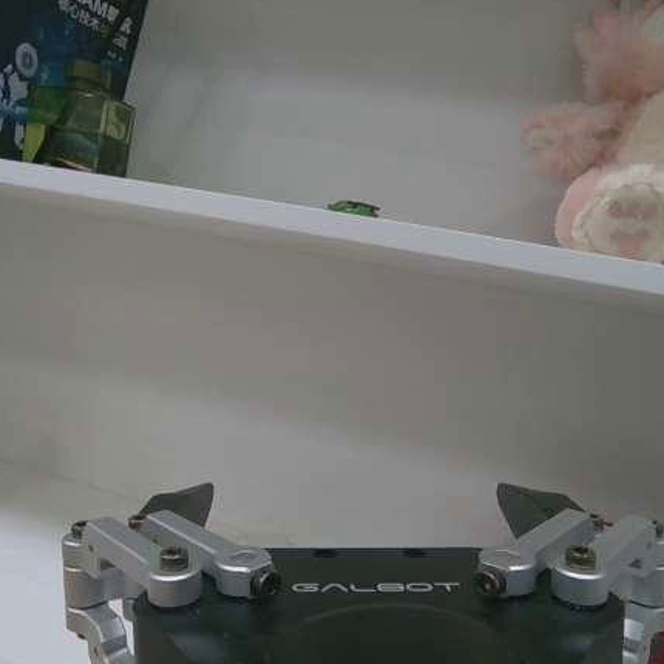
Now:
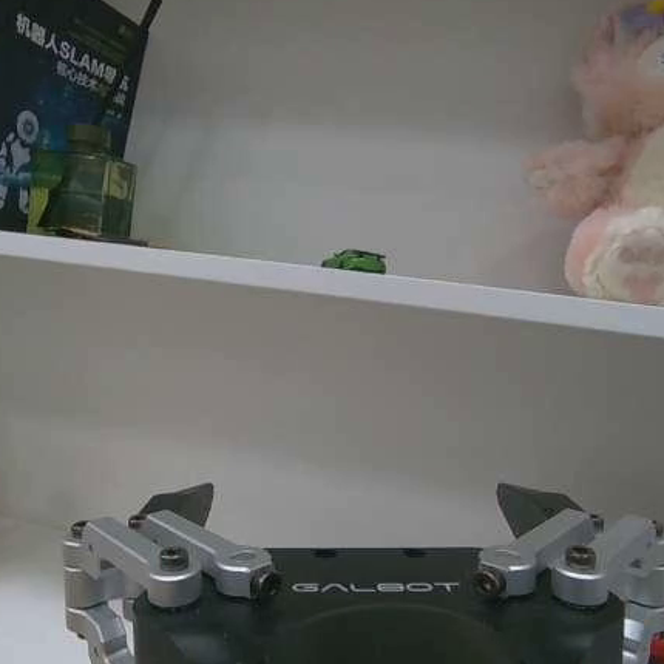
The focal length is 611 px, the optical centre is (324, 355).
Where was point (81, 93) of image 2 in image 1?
[82, 31]
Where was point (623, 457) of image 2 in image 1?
[601, 426]
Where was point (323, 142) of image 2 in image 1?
[324, 97]
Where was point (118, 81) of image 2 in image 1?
[119, 22]
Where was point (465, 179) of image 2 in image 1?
[464, 142]
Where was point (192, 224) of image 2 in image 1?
[188, 174]
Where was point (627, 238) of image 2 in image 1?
[617, 193]
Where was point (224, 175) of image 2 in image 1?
[223, 125]
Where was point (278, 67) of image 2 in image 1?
[283, 18]
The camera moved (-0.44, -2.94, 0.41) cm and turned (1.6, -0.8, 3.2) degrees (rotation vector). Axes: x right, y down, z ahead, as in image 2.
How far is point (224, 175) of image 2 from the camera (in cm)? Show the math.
In image 1: (223, 125)
Lens distortion: small
With the camera's turn undone = (223, 125) rotated by (-1.6, 0.8, -3.2) degrees = (221, 150)
Disparity in y = 150 - 175 = -25 px
Pixels from centre = 150 - 355 = -205 px
Depth = (focal length × move down - pixels from centre × move ahead) / disparity = (611 × (-2.94) - (-205) × 0.41) / (-25) = (-1796.34 - (-84.05)) / (-25) = -1712.29 / (-25) = 68.5 cm
